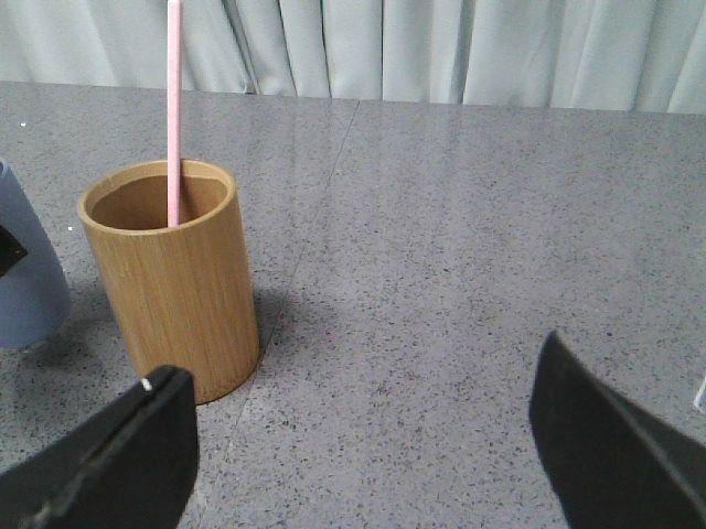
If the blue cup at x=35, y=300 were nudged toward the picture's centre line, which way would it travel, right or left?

right

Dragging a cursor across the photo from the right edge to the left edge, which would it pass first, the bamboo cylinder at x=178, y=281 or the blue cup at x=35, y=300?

the bamboo cylinder

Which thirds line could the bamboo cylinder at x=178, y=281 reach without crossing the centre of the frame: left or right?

left

